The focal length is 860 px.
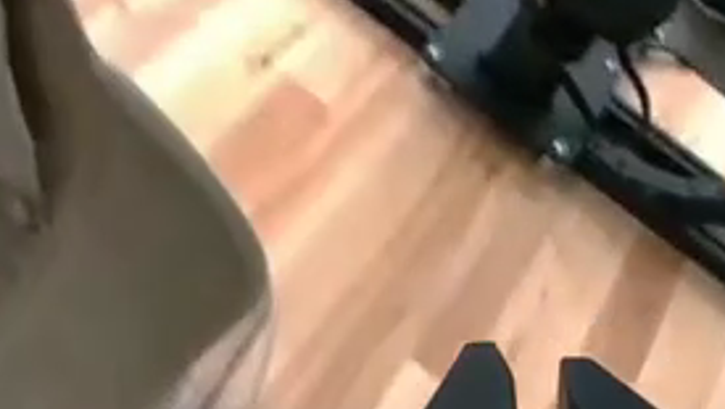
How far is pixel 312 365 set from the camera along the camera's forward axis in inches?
18.42

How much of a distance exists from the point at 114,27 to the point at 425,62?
194mm

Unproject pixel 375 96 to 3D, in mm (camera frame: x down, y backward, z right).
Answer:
(-72, -581, 11)

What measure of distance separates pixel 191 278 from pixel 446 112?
276mm

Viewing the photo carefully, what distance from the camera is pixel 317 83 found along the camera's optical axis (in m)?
0.571

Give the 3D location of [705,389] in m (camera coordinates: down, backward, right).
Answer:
(0.125, -0.543, 0.231)

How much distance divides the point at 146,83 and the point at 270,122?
73mm

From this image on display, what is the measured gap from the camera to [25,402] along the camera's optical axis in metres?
0.357

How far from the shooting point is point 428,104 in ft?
1.947

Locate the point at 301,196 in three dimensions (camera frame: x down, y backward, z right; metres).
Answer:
(-0.004, -0.521, -0.034)

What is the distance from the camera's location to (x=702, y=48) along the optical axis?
2151mm

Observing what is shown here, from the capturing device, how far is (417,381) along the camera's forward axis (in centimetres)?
48.2

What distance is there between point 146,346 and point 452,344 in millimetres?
192

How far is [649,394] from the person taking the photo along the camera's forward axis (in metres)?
0.526

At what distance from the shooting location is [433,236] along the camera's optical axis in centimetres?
53.7

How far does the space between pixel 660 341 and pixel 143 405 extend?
34.4 cm

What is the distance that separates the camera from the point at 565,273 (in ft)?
1.822

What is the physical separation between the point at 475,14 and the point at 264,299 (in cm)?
32.0
